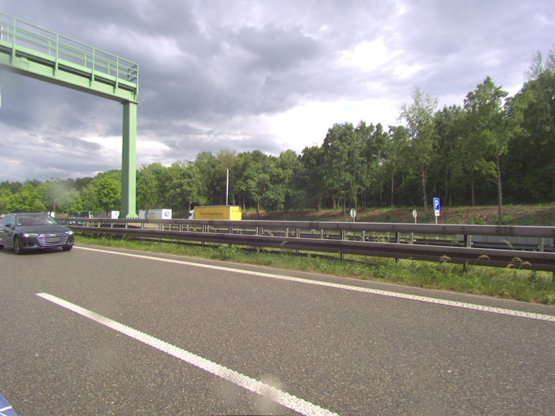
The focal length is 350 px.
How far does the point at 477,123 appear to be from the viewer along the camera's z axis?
38152mm

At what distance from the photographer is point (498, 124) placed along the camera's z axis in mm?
36715

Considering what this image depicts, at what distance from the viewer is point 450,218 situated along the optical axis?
146 ft

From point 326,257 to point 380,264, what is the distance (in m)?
1.22

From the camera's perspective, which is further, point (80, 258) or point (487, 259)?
point (80, 258)

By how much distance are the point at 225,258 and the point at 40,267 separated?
16.3ft

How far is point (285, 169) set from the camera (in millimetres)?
61965

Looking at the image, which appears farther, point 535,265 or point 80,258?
point 80,258

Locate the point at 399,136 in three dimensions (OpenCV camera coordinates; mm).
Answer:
(15791, -9046, 46420)

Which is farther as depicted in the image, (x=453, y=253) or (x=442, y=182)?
(x=442, y=182)

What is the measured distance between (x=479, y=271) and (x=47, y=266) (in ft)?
34.4

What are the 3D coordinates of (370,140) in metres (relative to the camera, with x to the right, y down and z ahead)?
(15.19, -10.87, 58.44)

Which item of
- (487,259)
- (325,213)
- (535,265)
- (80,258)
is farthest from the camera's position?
(325,213)

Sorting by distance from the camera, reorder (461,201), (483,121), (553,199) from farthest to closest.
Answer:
1. (461,201)
2. (553,199)
3. (483,121)

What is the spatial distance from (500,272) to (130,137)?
15506mm

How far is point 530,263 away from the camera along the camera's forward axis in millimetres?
6107

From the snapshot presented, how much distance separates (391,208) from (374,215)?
460 inches

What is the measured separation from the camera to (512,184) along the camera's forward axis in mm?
54670

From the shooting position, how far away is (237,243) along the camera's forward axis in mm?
10313

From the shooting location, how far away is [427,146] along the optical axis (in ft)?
142

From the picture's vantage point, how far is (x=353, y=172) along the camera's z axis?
187 feet

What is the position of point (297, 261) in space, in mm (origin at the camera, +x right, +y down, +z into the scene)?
(490, 1293, 8686)

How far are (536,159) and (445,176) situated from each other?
1286 centimetres
